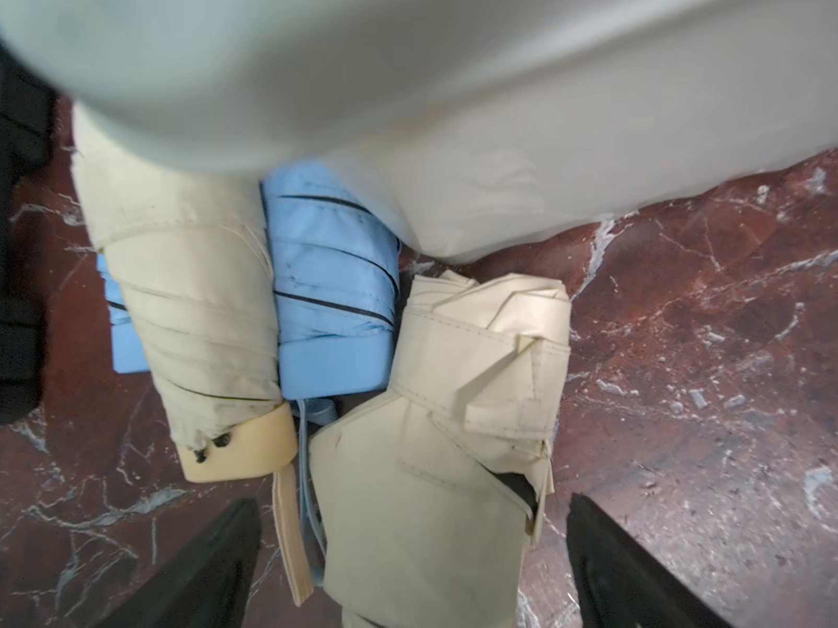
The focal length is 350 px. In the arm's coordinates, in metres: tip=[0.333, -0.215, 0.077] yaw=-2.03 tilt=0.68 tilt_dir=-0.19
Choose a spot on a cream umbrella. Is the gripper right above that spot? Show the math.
Cream umbrella: at (429, 462)
Spot straight below the gripper: (423, 488)
Error right in the image ≈ 0.002 m
Error up in the image ≈ 0.008 m
Image right, in the arm's axes = (cos(yaw), sin(yaw)) = (cos(-2.03), sin(-2.03)) = (-0.443, -0.896)
Image up, in the arm's axes = (-sin(yaw), cos(yaw)) = (0.896, -0.443)
Move = error right × image right + error up × image up = 0.002 × (-0.443, -0.896) + 0.008 × (0.896, -0.443) = (0.006, -0.005) m
Goal = tip + move = (0.333, -0.215) + (0.006, -0.005) = (0.339, -0.220) m
Length of the move = √(0.006² + (-0.005)²) = 0.008 m
Lined up (within 0.02 m)? 0.008 < 0.02, so yes
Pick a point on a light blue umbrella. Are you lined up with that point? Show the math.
Light blue umbrella: at (331, 293)
Spot straight below the gripper: (423, 488)
Error right in the image ≈ -0.041 m
Error up in the image ≈ 0.067 m
Image right, in the arm's axes = (cos(yaw), sin(yaw)) = (cos(-2.03), sin(-2.03)) = (-0.443, -0.896)
Image up, in the arm's axes = (-sin(yaw), cos(yaw)) = (0.896, -0.443)
Move = error right × image right + error up × image up = -0.041 × (-0.443, -0.896) + 0.067 × (0.896, -0.443) = (0.078, 0.007) m
Goal = tip + move = (0.333, -0.215) + (0.078, 0.007) = (0.411, -0.208) m
Length of the move = √(0.078² + 0.007²) = 0.078 m
Lined up (within 0.02 m)? 0.078 ≥ 0.02, so no
